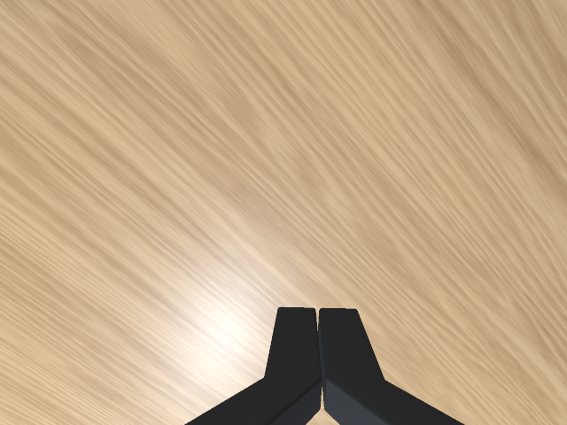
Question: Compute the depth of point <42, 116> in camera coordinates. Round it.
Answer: Approx. 13 cm

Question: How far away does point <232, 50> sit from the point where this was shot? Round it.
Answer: Approx. 12 cm

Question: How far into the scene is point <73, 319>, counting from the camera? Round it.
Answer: Approx. 17 cm

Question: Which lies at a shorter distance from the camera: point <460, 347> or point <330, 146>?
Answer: Point <330, 146>

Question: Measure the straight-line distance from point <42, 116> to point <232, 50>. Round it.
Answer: Approx. 8 cm

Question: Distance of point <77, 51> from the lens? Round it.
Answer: Approx. 12 cm

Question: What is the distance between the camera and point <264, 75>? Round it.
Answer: Approx. 13 cm

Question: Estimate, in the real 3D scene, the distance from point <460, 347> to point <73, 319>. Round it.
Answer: Approx. 19 cm

